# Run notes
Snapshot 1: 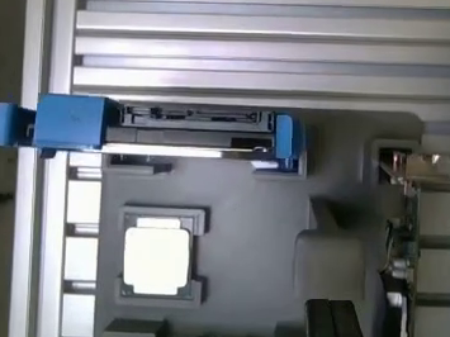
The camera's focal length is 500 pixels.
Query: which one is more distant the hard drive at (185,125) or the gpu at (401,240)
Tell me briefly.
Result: the gpu
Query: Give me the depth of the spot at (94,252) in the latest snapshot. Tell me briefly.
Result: Its depth is about 369 millimetres.
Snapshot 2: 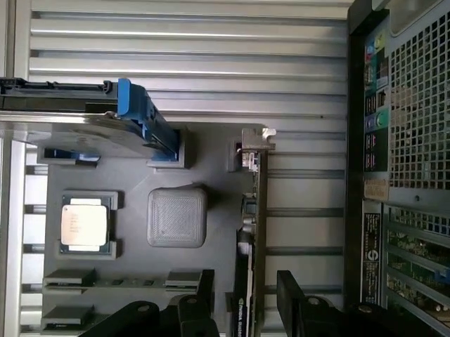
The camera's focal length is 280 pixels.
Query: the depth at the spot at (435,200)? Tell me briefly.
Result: Roughly 175 millimetres from the viewpoint.
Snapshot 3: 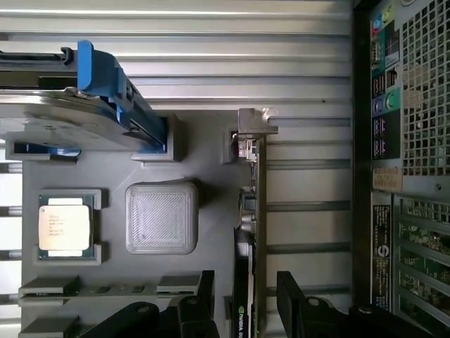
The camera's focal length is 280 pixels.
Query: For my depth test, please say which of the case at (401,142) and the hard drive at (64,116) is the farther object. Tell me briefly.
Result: The case sits farther back.
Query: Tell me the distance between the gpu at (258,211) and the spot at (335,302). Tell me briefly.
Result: 153 millimetres
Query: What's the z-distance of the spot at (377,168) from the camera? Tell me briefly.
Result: Looks like 233 millimetres.
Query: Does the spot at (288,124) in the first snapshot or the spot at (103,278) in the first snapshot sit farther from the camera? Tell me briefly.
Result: That's the spot at (103,278) in the first snapshot.
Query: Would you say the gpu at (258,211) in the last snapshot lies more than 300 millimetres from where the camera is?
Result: No.
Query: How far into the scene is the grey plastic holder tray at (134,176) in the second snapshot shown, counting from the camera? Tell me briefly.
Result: It's roughly 276 millimetres from the lens.
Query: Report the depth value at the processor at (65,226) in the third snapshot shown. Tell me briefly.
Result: 231 millimetres, roughly.
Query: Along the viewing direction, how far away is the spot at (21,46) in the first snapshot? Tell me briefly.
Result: I'd estimate 1262 millimetres.
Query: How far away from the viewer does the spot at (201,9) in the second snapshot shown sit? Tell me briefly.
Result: Approximately 288 millimetres.
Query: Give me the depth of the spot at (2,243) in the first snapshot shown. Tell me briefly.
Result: The camera is 1285 millimetres from the spot at (2,243) in the first snapshot shown.
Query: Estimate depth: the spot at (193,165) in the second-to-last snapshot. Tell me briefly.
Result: Maybe 278 millimetres.
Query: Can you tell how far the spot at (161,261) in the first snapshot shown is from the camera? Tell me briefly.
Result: 341 millimetres from the camera.
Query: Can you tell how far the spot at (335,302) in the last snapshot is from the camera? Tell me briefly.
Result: 261 millimetres.
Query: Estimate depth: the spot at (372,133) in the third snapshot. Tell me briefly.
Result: Depth: 242 millimetres.
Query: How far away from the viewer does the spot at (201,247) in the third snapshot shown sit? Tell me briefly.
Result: About 252 millimetres from the camera.
